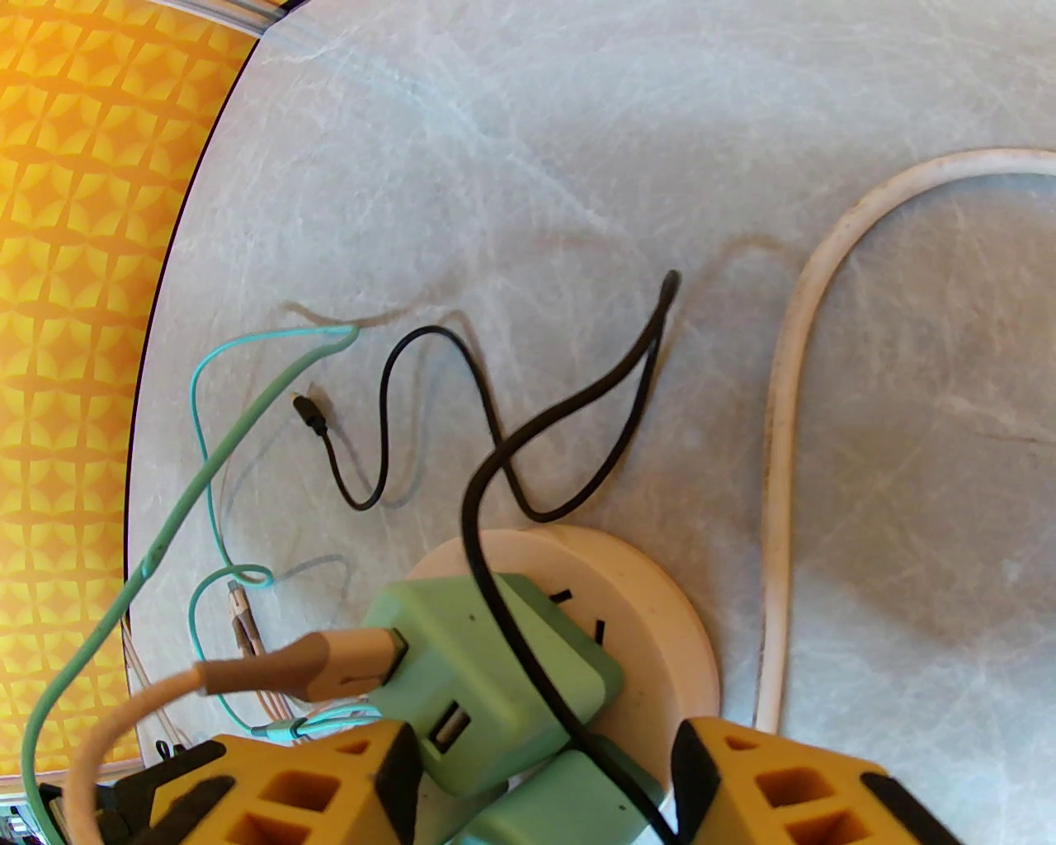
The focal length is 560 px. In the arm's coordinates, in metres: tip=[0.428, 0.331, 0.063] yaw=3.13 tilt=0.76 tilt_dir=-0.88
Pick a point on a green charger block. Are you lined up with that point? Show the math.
Green charger block: pixel (487, 660)
Where the gripper would land if it went straight down: (568, 714)
Offset right in the image ≈ -0.016 m
Offset up in the image ≈ 0.010 m
Image right, in the arm's axes = (cos(yaw), sin(yaw)) = (cos(3.13), sin(3.13)) = (-1.000, 0.012)
Image up, in the arm's axes = (-sin(yaw), cos(yaw)) = (-0.012, -1.000)
Move = offset right × image right + offset up × image up = -0.016 × (-1.000, 0.012) + 0.010 × (-0.012, -1.000) = (0.016, -0.010) m
New position = tip + move = (0.428, 0.331) + (0.016, -0.010) = (0.444, 0.321) m
Length of the move = √(0.016² + (-0.010)²) = 0.019 m
Lined up (within 0.02 m)? 0.019 < 0.02, so yes
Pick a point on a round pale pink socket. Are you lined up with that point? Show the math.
Round pale pink socket: pixel (660, 628)
Where the gripper would land if it went straight down: (568, 714)
Offset right in the image ≈ 0.007 m
Offset up in the image ≈ 0.011 m
Image right, in the arm's axes = (cos(yaw), sin(yaw)) = (cos(3.13), sin(3.13)) = (-1.000, 0.012)
Image up, in the arm's axes = (-sin(yaw), cos(yaw)) = (-0.012, -1.000)
Move = offset right × image right + offset up × image up = 0.007 × (-1.000, 0.012) + 0.011 × (-0.012, -1.000) = (-0.007, -0.011) m
New position = tip + move = (0.428, 0.331) + (-0.007, -0.011) = (0.421, 0.320) m
Length of the move = √((-0.007)² + (-0.011)²) = 0.013 m
Lined up (within 0.02 m)? 0.013 < 0.02, so yes
